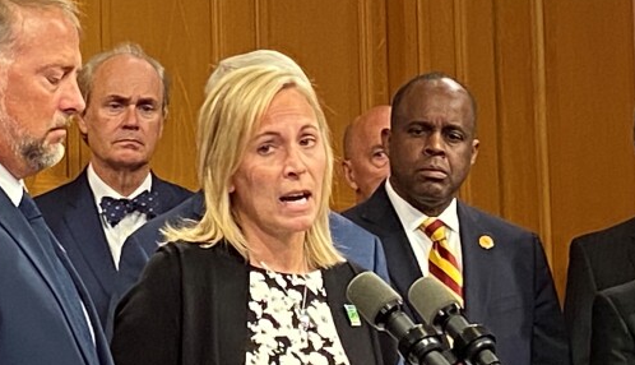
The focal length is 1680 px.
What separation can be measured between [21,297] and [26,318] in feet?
0.10

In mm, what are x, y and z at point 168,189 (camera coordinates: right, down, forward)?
(-427, 20, 4827)

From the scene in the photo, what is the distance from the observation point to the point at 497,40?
6734 mm

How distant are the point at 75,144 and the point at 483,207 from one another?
1869mm

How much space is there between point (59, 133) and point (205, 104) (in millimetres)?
533

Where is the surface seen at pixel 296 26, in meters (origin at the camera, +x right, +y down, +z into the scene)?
(-0.08, -0.58, 6.24)

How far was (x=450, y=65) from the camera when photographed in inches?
259

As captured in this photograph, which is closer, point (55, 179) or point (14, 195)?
point (14, 195)

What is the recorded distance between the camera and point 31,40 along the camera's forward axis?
2.70 m

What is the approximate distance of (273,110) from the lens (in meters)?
3.13

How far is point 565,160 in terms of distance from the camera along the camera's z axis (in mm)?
6854

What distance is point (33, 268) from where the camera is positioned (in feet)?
8.42

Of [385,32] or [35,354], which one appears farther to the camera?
[385,32]

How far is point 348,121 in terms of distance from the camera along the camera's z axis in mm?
6317

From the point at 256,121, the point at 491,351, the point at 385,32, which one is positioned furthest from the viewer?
the point at 385,32

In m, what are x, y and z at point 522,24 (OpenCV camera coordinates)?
(0.82, -0.63, 6.79)

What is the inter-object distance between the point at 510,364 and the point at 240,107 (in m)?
1.52

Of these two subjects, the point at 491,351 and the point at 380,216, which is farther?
the point at 380,216

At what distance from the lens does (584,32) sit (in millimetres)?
6970

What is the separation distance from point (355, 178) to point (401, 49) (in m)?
0.93

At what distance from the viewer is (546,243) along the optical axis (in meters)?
6.73

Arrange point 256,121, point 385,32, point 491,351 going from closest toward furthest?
point 491,351
point 256,121
point 385,32

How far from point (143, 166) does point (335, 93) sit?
1.67 meters
